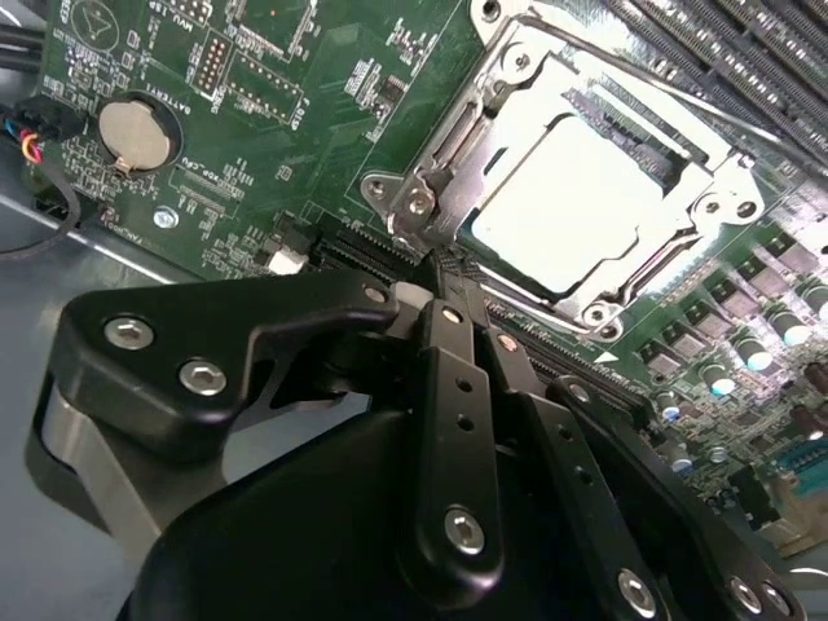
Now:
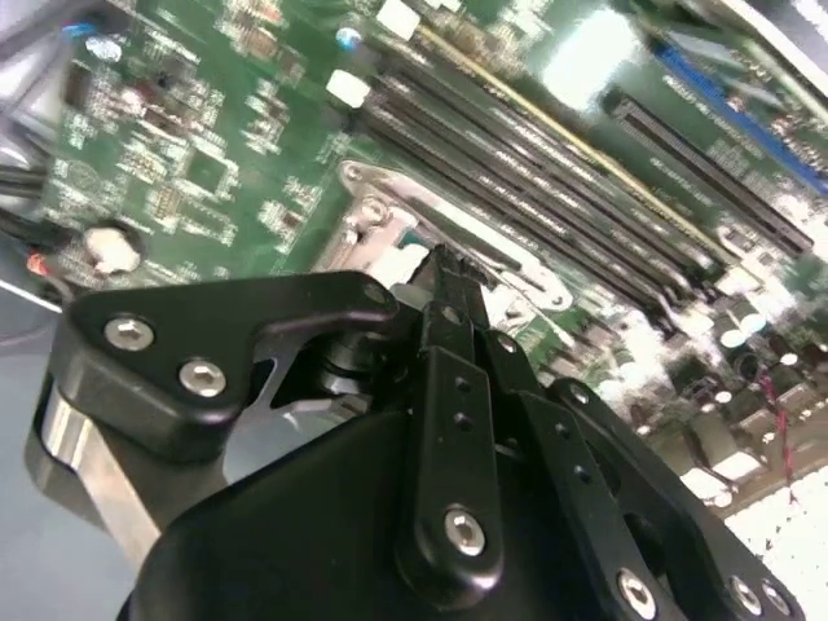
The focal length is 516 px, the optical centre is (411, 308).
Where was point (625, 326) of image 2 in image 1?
[826, 250]
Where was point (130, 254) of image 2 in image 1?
[158, 140]
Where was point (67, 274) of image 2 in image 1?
[75, 181]
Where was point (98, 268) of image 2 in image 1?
[116, 165]
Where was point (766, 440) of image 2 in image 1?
out of view
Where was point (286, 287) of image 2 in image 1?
on the gripper
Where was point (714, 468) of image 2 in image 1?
out of view
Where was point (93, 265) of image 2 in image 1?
[109, 163]
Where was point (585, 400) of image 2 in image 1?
on the gripper
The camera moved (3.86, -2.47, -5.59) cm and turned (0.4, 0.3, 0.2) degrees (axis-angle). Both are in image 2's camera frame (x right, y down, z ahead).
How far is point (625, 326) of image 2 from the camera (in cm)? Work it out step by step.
In image 1: (826, 250)
Lens distortion: small
Corrected for the turn = (826, 250) rotated by (-0.4, -0.3, -0.2) degrees = (821, 252)
Parallax in x = 821 - 625 = 196 px
Pixels from centre = 821 - 411 = 410 px
Depth = (focal length * move right - pixels from centre * move ahead) / parallax = (516 * 3.86 - 410 * (-5.59)) / 196 = (1991.76 - (-2291.9)) / 196 = 4283.66 / 196 = 21.9 cm
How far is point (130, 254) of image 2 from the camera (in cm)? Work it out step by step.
In image 1: (158, 140)
Lens distortion: small
Corrected for the turn = (158, 140) rotated by (-0.4, -0.3, -0.2) degrees = (155, 144)
Parallax in y = 144 - 254 = -110 px
Pixels from centre = 144 - 308 = -164 px
Depth = (focal length * move down - pixels from centre * move ahead) / parallax = (516 * (-2.47) - (-164) * (-5.59)) / (-110) = (-1274.52 - 916.76) / (-110) = -2191.28 / (-110) = 19.9 cm
